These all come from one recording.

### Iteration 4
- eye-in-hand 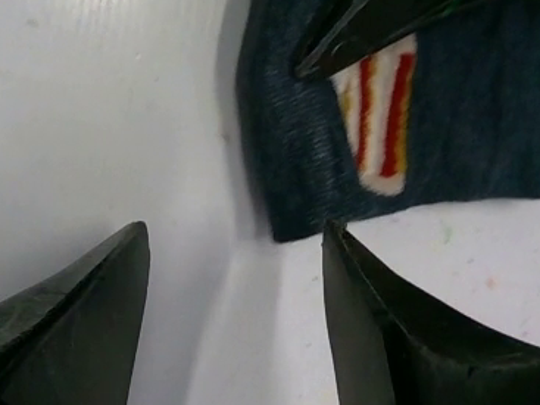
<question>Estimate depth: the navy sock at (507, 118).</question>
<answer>21.1 cm.</answer>

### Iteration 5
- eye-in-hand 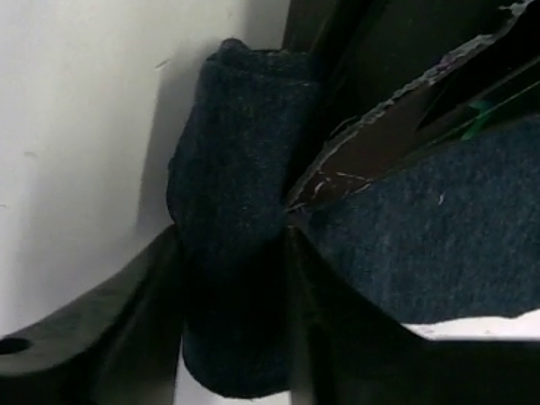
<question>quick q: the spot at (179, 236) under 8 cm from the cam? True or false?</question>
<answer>False.</answer>
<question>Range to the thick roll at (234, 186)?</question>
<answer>13.1 cm.</answer>
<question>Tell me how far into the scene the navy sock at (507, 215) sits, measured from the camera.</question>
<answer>18.5 cm.</answer>
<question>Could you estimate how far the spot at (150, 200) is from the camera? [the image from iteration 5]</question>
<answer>15.3 cm.</answer>

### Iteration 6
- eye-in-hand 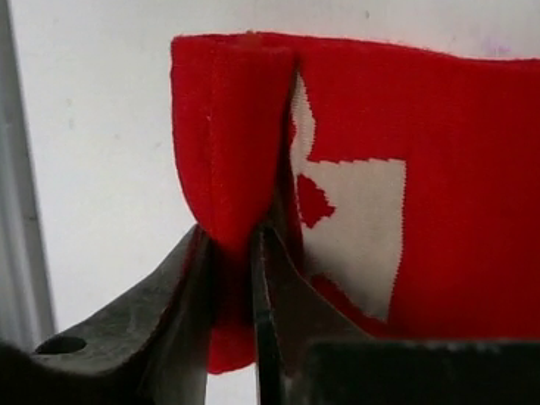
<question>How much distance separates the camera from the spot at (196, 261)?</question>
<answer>11.7 cm.</answer>
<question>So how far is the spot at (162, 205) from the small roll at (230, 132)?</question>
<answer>7.5 cm.</answer>
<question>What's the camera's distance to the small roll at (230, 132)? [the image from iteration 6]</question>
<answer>12.3 cm.</answer>
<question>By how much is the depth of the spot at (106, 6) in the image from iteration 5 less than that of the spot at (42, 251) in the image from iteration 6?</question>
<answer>12.6 cm.</answer>

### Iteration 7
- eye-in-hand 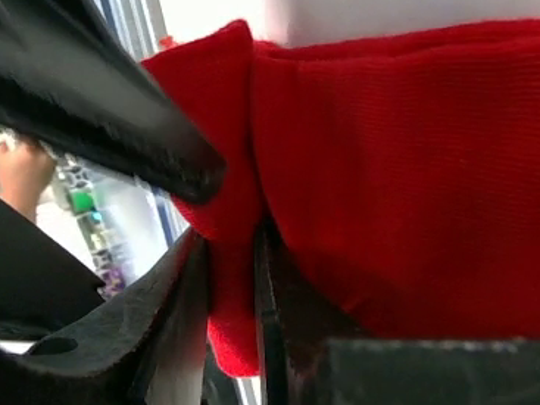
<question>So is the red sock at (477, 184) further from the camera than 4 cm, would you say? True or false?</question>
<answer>True.</answer>
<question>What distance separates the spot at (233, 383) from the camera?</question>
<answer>30.6 cm.</answer>
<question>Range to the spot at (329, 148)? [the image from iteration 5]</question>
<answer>12.4 cm.</answer>

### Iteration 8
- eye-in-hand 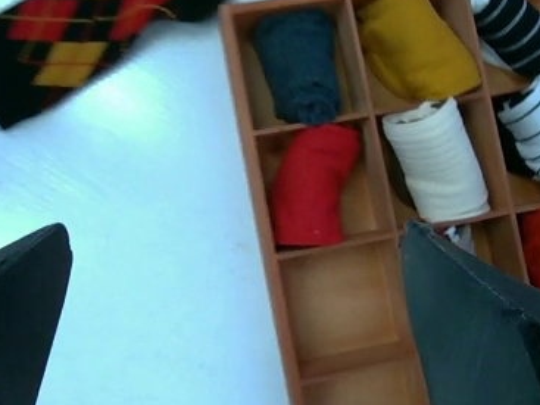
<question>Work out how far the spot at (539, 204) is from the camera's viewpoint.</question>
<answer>41.1 cm.</answer>
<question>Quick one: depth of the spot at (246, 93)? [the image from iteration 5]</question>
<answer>12.4 cm.</answer>
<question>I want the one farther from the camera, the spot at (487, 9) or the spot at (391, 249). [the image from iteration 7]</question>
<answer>The spot at (391, 249).</answer>
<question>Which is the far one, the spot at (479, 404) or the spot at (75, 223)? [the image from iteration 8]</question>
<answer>The spot at (75, 223).</answer>
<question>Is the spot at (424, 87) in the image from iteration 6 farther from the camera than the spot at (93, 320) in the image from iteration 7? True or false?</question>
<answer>True.</answer>
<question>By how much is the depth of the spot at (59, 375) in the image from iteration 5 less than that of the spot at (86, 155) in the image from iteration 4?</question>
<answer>9.5 cm.</answer>
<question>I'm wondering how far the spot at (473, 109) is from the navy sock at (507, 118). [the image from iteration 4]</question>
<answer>1.7 cm.</answer>
